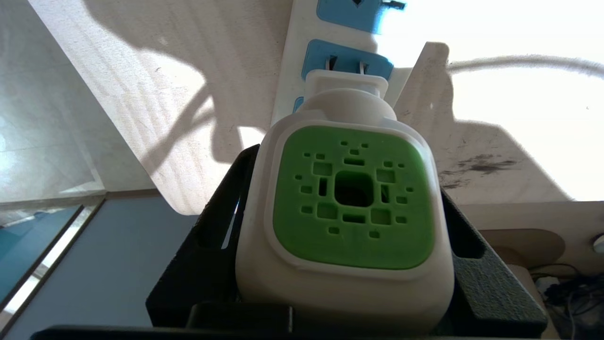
[request] How far away from the viewer does pixel [464, 96] sit?
[reply] The camera is 17.9 centimetres from pixel [464, 96].
[request] Is the camera more than 9 centimetres away from pixel [135, 119]?
[reply] yes
[request] Compute the depth of pixel [410, 275] in camera coordinates.
[reply] Roughly 6.6 centimetres from the viewpoint.
